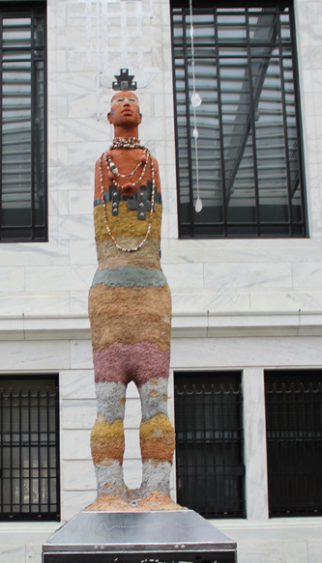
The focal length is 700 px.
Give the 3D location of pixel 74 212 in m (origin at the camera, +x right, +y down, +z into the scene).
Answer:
(-1.25, -1.00, 10.24)

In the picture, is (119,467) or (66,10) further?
(66,10)

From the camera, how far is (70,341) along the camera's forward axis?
32.0 feet

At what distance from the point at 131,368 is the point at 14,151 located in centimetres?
575

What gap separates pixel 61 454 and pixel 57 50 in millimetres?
5910

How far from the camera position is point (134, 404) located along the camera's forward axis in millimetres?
9635

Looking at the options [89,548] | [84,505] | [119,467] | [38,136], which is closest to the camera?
[89,548]

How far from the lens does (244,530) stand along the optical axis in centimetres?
934

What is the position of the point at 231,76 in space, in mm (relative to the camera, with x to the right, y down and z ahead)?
(1104, -3216, 11227)

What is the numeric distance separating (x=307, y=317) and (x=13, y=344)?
162 inches

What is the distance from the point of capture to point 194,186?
10.9 meters

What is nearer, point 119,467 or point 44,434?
point 119,467

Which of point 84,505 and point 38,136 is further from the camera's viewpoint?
point 38,136

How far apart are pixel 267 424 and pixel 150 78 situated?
5.31 m

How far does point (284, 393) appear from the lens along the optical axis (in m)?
9.99

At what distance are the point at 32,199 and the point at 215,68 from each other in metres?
3.56

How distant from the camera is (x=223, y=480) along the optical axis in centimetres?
977

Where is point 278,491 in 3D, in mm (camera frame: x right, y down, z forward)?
(1641, 2922, 9776)

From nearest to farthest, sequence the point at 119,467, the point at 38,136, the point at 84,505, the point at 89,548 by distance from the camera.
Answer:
1. the point at 89,548
2. the point at 119,467
3. the point at 84,505
4. the point at 38,136

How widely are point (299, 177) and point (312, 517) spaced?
16.5ft

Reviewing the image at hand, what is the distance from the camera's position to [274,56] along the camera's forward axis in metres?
11.3

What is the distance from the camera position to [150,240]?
6.34 meters

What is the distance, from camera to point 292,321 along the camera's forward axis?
9883mm
